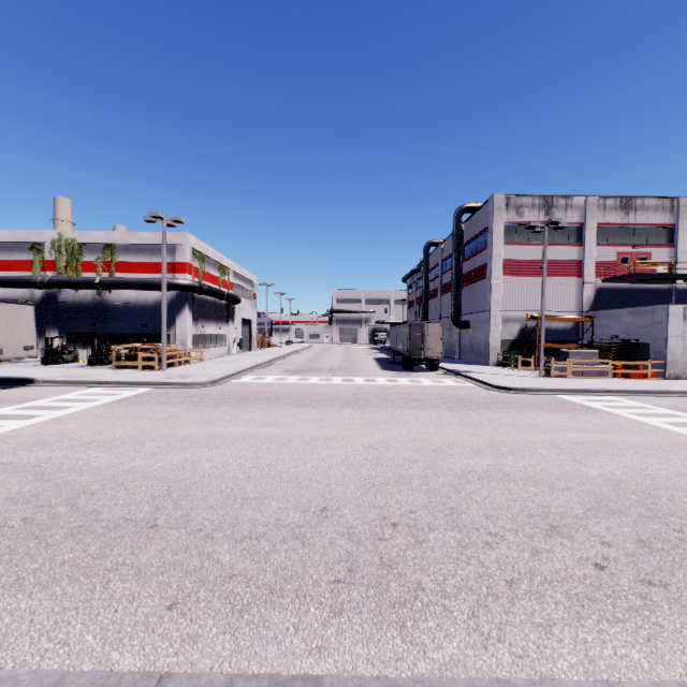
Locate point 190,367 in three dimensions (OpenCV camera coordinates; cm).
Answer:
(-1111, 175, 2495)

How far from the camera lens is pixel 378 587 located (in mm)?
3984

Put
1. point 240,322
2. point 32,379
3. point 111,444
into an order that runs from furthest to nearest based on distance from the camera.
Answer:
point 240,322 > point 32,379 > point 111,444

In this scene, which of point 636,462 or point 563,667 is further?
point 636,462

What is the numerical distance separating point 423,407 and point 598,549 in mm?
9134

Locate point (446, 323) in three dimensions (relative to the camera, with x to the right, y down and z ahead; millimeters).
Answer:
(13047, -2527, 43719)

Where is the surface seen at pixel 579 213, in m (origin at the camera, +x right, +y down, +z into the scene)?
(20.54, -11.37, 29.94)

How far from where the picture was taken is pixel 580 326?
3019 cm

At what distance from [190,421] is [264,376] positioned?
11.7m

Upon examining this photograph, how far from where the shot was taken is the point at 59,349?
2941cm

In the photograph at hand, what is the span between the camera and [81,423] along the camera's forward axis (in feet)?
35.1

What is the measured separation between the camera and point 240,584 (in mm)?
4000

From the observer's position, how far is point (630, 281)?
2992cm

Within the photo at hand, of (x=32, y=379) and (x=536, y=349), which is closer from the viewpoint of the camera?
(x=32, y=379)

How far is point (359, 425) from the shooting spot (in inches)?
432

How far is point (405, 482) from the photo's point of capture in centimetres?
682

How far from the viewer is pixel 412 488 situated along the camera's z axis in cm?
655

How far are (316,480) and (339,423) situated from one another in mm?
4378

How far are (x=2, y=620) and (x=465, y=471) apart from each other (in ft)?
23.7

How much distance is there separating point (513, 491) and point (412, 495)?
6.50ft

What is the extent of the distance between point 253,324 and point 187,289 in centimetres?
2275

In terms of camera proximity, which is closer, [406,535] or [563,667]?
[563,667]

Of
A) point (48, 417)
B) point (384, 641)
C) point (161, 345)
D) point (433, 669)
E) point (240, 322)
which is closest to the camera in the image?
point (433, 669)
